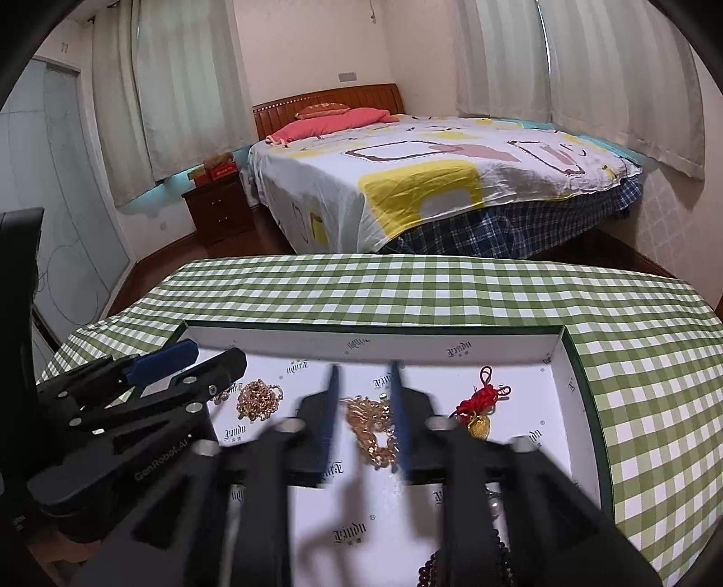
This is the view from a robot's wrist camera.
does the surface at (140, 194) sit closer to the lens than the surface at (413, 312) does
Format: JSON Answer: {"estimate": false}
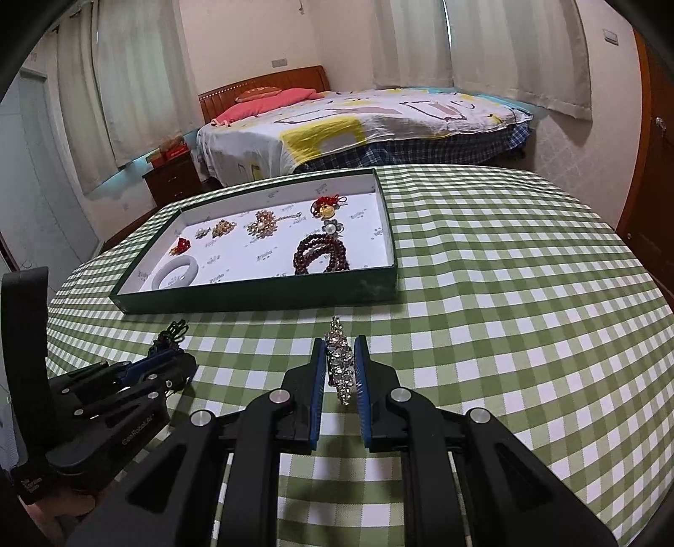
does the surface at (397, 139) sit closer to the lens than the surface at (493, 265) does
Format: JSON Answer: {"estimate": false}
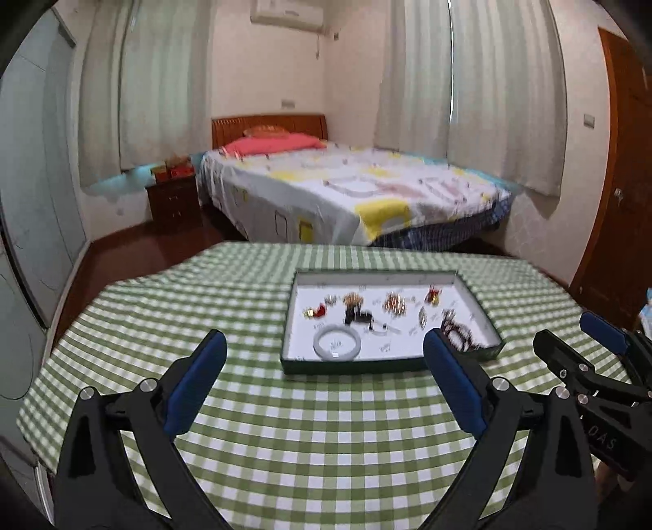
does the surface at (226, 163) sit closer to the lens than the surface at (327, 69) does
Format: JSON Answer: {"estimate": true}
